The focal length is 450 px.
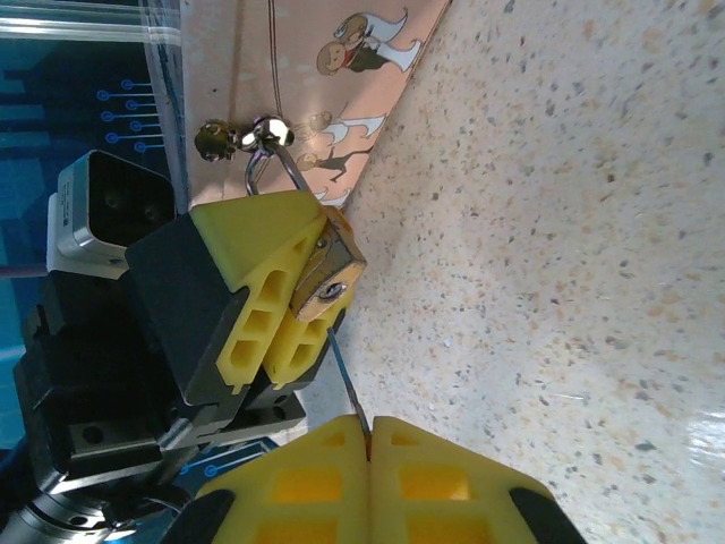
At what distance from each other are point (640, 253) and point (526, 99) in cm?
5.6

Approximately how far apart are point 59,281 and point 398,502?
139 mm

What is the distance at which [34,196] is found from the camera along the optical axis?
659 millimetres

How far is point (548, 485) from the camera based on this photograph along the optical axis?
15.3 centimetres

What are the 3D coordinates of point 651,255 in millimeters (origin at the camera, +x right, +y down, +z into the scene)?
(70, -5, 107)

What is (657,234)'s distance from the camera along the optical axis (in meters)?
0.105

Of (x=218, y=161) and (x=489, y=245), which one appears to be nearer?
(x=489, y=245)

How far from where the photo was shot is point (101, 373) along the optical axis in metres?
0.136

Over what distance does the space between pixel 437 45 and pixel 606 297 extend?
107 mm

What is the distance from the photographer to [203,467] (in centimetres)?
69.3

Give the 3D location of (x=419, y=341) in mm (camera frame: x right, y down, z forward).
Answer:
(27, 31, 214)

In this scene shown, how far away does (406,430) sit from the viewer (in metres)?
0.083

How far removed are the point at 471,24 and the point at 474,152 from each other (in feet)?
0.135

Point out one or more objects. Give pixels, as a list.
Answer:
- key (346, 385)

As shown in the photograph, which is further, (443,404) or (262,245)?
(443,404)

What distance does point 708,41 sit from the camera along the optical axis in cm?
8.9

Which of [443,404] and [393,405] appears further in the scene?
[393,405]

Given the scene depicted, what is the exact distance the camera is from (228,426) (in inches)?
6.06
